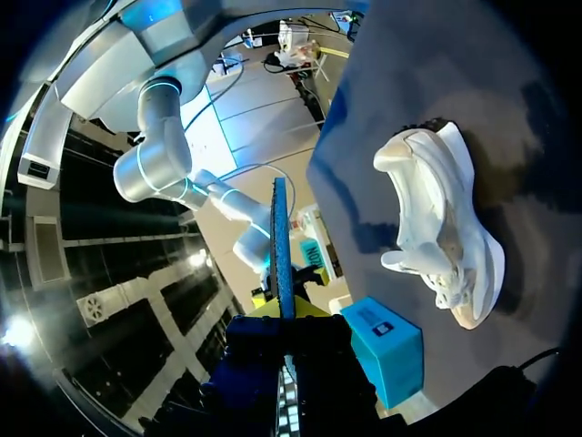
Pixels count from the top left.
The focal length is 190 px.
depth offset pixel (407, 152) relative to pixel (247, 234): -357 mm
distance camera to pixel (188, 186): 565 mm
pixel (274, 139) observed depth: 2103 mm
